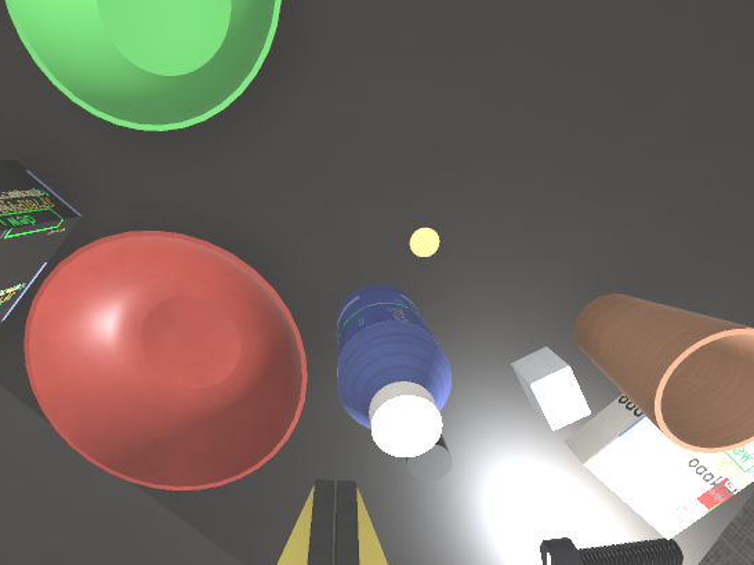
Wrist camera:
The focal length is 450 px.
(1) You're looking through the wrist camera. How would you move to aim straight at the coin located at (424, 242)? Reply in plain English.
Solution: Move 5.5 cm to the right and 4.2 cm up.
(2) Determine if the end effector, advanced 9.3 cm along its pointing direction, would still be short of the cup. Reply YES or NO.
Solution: YES
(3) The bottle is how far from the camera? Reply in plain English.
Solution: Close to 20.7 cm.
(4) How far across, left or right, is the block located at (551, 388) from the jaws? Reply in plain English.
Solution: Best guess: 13.9 cm to the right.
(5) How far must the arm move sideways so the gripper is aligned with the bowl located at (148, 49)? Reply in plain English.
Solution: From here, 11.4 cm to the left.
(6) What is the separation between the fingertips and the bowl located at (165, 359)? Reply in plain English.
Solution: 22.5 cm from the fingertips.
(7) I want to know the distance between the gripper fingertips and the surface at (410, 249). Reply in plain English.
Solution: 20.0 cm away.
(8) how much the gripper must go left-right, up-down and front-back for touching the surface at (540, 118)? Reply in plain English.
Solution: 12.0 cm to the right, 11.7 cm up and 19.5 cm forward in the gripper frame.
